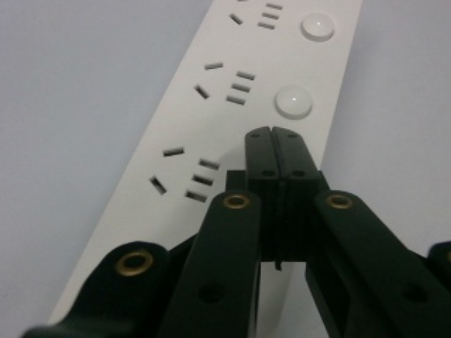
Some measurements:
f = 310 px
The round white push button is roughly 15 mm across.
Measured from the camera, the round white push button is 124 mm away.
